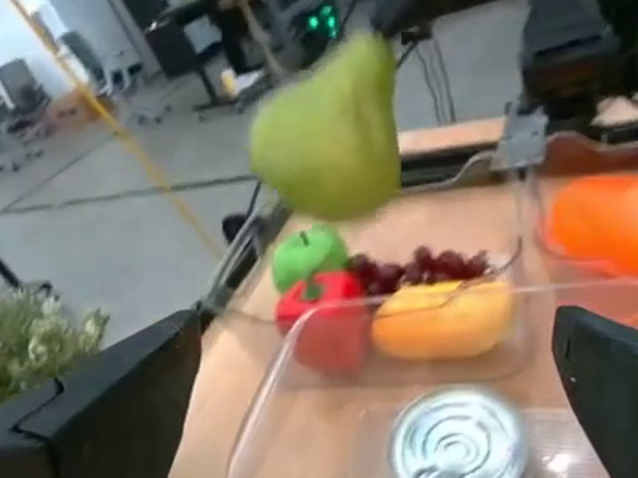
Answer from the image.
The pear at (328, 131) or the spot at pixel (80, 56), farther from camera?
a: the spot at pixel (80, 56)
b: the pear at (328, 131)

a

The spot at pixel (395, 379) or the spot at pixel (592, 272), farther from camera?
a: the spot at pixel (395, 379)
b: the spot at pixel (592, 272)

a

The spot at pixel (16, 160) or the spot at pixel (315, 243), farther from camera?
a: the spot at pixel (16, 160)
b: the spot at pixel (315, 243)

a

